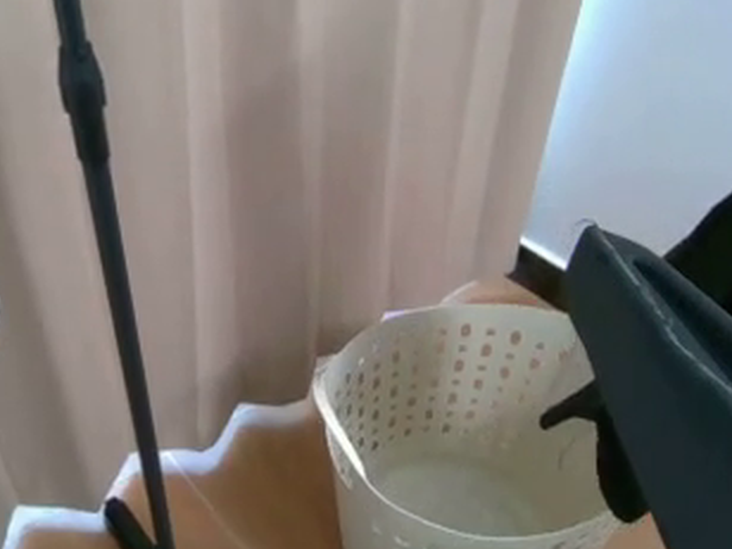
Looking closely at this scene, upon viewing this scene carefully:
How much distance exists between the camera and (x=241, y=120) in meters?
0.995

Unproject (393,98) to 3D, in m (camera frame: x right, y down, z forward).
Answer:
(0.034, -0.256, 1.170)

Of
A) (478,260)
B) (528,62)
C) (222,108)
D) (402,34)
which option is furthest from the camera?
(478,260)

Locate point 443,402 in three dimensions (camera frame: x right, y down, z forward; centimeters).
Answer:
(11.5, 20.3, 126.6)

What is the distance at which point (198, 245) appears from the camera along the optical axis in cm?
102.9

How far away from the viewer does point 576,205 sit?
1.549 metres

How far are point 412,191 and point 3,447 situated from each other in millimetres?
779

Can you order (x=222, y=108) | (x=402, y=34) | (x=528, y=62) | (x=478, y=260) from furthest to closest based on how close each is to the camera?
1. (x=478, y=260)
2. (x=528, y=62)
3. (x=402, y=34)
4. (x=222, y=108)

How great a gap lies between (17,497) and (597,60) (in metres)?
1.186

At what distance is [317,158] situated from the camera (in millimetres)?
1116

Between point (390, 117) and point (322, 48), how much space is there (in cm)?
20.1

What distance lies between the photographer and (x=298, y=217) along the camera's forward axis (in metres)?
1.129

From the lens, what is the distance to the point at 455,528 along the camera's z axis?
4.064 ft

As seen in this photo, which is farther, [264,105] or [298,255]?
[298,255]

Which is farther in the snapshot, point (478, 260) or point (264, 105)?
point (478, 260)

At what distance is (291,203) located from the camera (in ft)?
3.639

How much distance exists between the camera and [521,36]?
1.357 meters

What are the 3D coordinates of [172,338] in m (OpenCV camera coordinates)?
(-0.282, 0.093, 1.102)

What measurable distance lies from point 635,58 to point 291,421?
0.829 m

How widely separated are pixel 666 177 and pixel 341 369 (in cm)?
68.4

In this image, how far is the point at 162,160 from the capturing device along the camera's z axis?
3.025 ft

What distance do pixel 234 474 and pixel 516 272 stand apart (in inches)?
29.86

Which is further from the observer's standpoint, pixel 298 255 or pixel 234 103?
pixel 298 255
